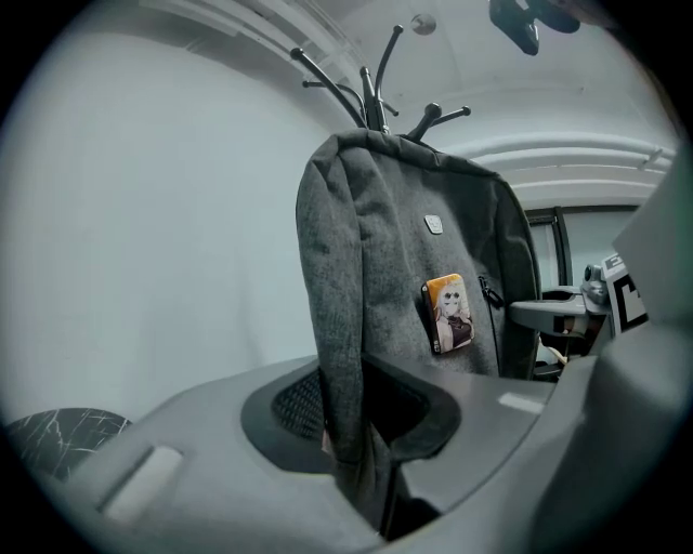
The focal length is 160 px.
Distance (the small orange badge at pixel (447,313), the grey fabric at pixel (347,400)) (inches) = 4.5
lens-to-point at (435,346) distance (inches) = 5.1
the grey fabric at pixel (347,400) vs the small orange badge at pixel (447,313) nearer camera = grey fabric
